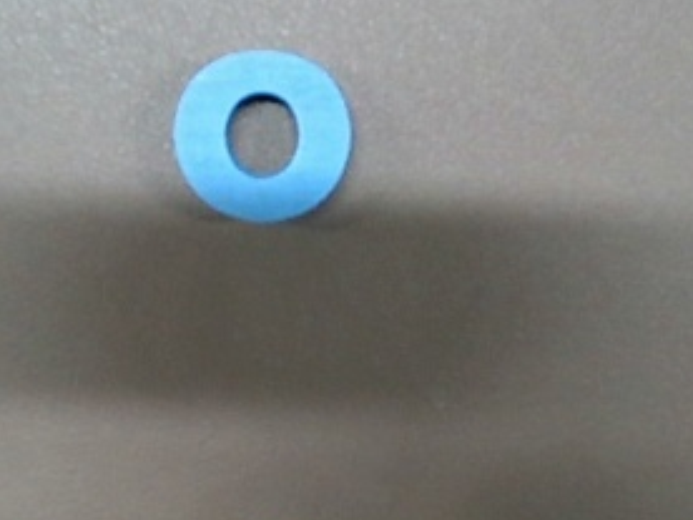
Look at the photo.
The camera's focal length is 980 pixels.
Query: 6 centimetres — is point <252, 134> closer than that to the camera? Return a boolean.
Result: False
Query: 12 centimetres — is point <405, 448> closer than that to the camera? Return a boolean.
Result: False
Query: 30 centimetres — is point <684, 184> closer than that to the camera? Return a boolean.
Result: True
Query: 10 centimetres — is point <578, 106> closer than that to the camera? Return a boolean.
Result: False
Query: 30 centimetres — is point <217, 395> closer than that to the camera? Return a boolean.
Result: True
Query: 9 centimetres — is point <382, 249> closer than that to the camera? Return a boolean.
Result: False
